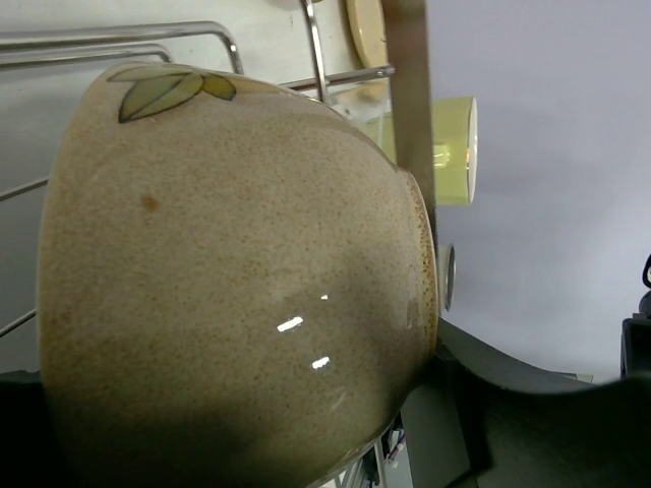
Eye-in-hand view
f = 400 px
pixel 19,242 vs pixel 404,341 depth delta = 0.048 meters.
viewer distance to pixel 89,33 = 0.138 meters.
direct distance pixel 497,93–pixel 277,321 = 0.585 meters.
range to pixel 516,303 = 0.713 meters.
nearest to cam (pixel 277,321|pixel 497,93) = Pixel 277,321.
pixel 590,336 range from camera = 0.691 meters.
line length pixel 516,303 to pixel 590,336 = 0.135 meters.
